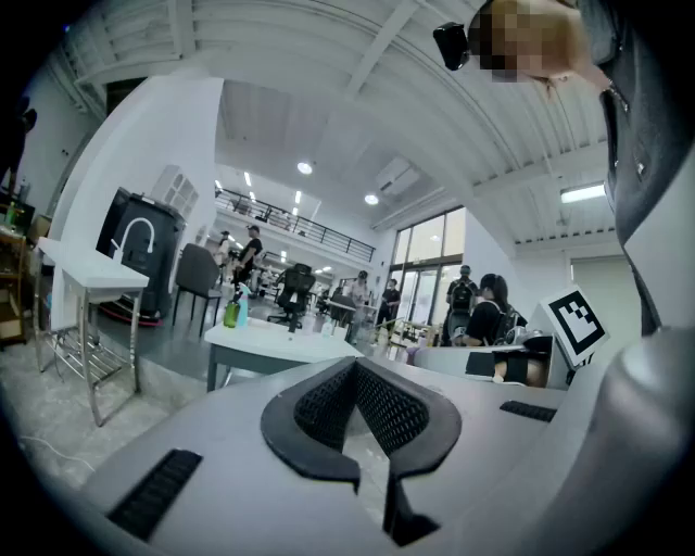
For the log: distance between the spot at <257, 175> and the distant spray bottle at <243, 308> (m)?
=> 7.80
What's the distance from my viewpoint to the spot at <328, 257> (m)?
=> 6.78
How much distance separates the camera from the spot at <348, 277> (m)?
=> 7.88
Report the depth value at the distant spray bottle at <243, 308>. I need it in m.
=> 0.71
